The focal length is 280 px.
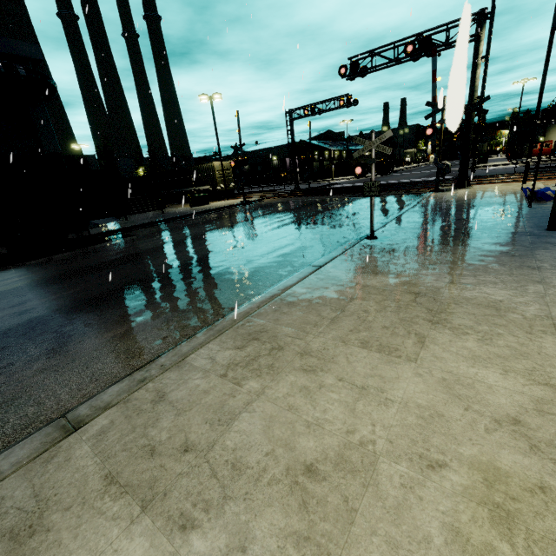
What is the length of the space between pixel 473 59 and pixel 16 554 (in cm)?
2282

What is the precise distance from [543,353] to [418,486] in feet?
7.41

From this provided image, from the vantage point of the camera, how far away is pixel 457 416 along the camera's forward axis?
2.38 meters

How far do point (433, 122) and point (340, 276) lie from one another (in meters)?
15.7

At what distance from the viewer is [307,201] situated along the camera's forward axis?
22547 mm

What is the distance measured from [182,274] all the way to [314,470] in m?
6.82

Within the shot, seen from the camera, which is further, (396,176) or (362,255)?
(396,176)

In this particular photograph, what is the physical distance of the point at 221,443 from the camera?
239 cm

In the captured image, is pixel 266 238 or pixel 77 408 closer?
pixel 77 408

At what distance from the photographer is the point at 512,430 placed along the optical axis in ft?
7.26

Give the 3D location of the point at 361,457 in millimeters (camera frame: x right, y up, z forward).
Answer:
(647, -1384, 2145)

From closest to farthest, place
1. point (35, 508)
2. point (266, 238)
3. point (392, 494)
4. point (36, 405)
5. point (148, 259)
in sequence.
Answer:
point (392, 494)
point (35, 508)
point (36, 405)
point (148, 259)
point (266, 238)

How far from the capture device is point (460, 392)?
2.62 meters

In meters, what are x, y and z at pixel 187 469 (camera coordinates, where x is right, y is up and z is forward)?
(-0.72, -1.52, 2.21)

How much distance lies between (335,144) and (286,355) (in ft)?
221

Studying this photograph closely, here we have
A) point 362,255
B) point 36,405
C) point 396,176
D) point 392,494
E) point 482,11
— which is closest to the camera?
point 392,494

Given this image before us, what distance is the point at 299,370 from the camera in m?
3.16

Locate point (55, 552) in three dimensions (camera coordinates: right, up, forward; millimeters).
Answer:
(-1434, -1764, 1789)

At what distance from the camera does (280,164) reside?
62344mm

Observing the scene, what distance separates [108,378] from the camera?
12.6 ft

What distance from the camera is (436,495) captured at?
6.07 feet

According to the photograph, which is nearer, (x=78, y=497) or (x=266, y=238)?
(x=78, y=497)

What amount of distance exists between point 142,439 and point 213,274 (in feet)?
17.5
